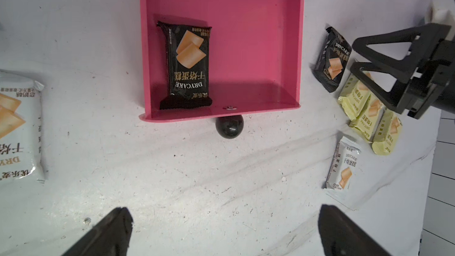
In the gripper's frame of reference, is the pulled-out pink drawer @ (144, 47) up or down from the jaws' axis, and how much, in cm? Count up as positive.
4.8
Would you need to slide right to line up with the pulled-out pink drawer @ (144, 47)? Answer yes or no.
No.
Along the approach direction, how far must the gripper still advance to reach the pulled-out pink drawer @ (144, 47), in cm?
10.1
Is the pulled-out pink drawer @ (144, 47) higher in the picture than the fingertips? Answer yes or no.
Yes.
